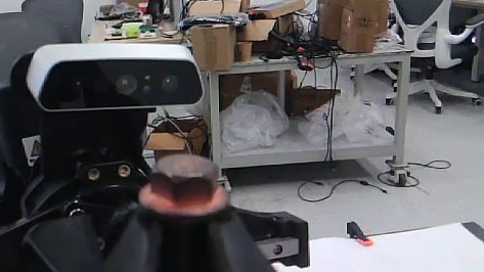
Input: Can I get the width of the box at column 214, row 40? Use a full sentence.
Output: Width-wise, the box at column 214, row 40 comes in at 192 millimetres.
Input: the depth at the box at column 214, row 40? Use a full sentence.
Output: Seen from the camera, the box at column 214, row 40 lies at a depth of 2230 millimetres.
